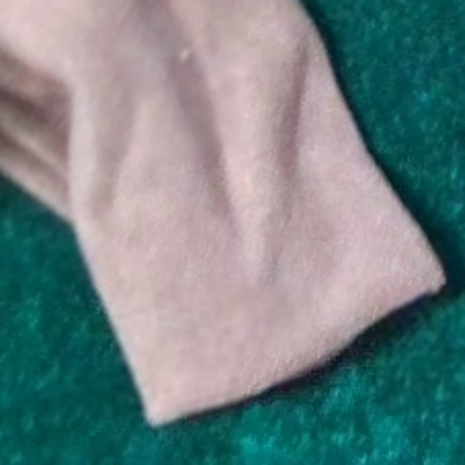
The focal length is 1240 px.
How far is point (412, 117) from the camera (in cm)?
38.4
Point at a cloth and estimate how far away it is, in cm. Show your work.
Location: (115, 44)
Endpoints: (23, 185), (315, 32)
Span in pixels = √((315 - 23)² + (185 - 32)²) = 330 px
Real span ≈ 9.8 cm
Depth = focal length × real span / span in pixels = 1240 × 9.8 / 330 = 36.8 cm
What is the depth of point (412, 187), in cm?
38.6
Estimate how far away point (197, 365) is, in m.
0.362
